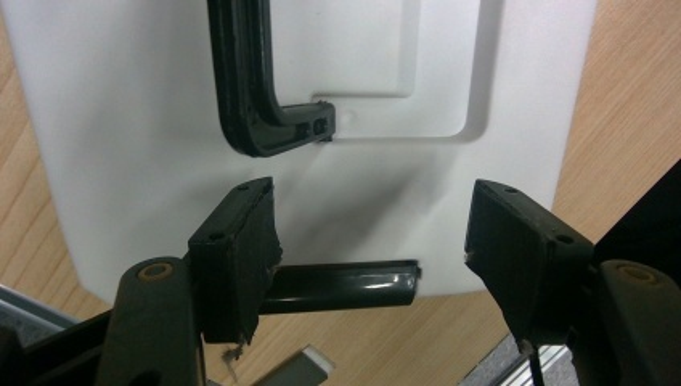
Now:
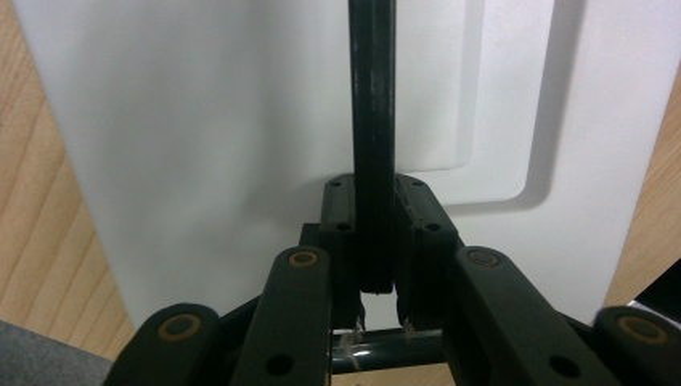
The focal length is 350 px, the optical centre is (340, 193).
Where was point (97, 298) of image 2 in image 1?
[36, 231]
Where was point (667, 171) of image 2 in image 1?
[598, 135]
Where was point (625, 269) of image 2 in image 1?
hidden
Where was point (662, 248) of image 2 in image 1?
[597, 213]
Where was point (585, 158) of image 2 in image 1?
[518, 96]
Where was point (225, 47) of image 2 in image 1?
out of view
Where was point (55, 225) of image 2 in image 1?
out of view
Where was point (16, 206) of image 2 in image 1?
out of view
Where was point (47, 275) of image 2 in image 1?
out of view
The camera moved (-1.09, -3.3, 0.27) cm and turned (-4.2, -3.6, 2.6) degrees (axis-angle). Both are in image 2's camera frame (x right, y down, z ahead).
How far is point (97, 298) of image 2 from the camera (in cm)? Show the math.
Match in image 1: (36, 231)
Lens distortion: small
With the camera's turn undone = (36, 231) rotated by (4.2, 3.6, -2.6) degrees = (76, 216)
Shift in y = 216 - 298 = -82 px
Pixels from centre = 216 - 193 = 23 px
Depth = (focal length × move down - pixels from centre × move ahead) / shift = (350 × (-3.3) - 23 × 0.27) / (-82) = (-1155 - 6.21) / (-82) = -1161.21 / (-82) = 14.2 cm
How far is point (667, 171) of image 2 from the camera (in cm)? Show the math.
Match in image 1: (598, 135)
Lens distortion: small
With the camera's turn undone = (598, 135) rotated by (4.2, 3.6, -2.6) degrees = (635, 92)
Shift in y = 92 - 171 = -79 px
Pixels from centre = 92 - 193 = -101 px
Depth = (focal length × move down - pixels from centre × move ahead) / shift = (350 × (-3.3) - (-101) × 0.27) / (-79) = (-1155 - (-27.27)) / (-79) = -1127.73 / (-79) = 14.3 cm
